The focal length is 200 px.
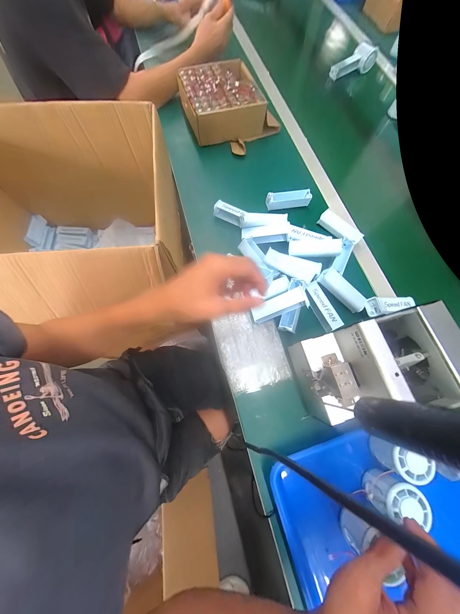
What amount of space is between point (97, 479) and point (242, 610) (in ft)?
0.824

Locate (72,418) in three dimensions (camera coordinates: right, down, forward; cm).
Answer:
(-17.3, 12.2, 22.1)

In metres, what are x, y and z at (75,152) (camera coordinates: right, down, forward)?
(-0.399, -0.401, 0.521)

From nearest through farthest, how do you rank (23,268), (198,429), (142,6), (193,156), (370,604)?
(370,604) < (23,268) < (198,429) < (193,156) < (142,6)

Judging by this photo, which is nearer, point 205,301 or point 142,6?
point 205,301

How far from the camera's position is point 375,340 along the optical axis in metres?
0.252

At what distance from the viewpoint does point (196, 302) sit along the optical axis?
0.233 meters

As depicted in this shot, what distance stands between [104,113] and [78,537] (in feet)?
2.236

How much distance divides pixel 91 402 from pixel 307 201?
562mm

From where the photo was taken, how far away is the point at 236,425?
0.510m

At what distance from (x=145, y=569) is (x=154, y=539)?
0.121 m

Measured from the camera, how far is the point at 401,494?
0.271 m

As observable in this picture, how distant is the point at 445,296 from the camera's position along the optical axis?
890 mm

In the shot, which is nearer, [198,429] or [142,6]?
[198,429]

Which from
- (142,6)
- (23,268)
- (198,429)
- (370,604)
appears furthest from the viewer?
(142,6)

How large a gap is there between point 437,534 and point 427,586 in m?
0.284

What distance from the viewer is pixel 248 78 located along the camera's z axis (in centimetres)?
52.5

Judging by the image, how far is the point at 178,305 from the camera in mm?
237

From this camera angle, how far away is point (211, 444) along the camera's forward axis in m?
0.483

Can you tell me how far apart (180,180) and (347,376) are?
2.097 feet

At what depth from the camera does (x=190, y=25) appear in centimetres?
57.8

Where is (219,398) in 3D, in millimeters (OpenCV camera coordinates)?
(-27, 233, 511)

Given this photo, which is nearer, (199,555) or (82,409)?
(82,409)
